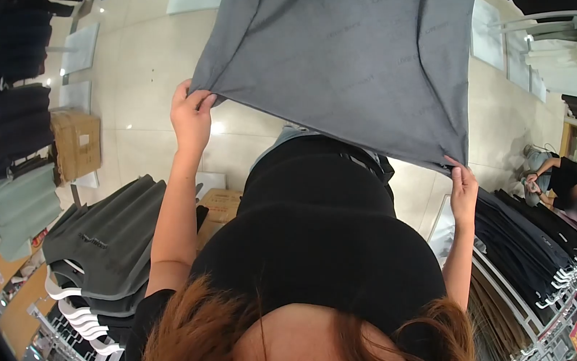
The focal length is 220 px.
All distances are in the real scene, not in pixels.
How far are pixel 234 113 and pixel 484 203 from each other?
66.67 inches

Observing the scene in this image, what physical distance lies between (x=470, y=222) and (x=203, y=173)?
1.422 metres

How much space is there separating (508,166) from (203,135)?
2181 millimetres

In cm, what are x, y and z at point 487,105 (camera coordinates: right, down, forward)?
(158.6, -58.5, 115.4)

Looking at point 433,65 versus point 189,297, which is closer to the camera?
point 189,297

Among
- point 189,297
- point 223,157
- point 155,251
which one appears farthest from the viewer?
point 223,157

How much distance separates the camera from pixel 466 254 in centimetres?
28.0

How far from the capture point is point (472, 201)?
0.288 m

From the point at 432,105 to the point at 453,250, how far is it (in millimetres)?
278

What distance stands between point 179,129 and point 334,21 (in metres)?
0.326

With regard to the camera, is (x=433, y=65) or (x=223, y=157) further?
(x=223, y=157)

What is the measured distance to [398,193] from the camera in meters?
1.251

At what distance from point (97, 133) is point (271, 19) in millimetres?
1688

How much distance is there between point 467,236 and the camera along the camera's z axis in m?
0.286

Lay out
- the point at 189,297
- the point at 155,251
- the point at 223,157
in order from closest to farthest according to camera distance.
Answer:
the point at 189,297 < the point at 155,251 < the point at 223,157

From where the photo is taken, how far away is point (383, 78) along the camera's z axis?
35.8 cm

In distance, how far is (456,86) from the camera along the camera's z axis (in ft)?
1.051

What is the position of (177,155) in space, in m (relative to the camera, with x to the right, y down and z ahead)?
(-0.176, -0.038, 0.317)

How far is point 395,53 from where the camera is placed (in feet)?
1.113

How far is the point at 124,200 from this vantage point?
68.3 cm

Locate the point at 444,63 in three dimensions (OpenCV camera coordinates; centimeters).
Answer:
(30.9, -23.1, 31.4)

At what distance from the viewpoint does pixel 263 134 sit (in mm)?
1257
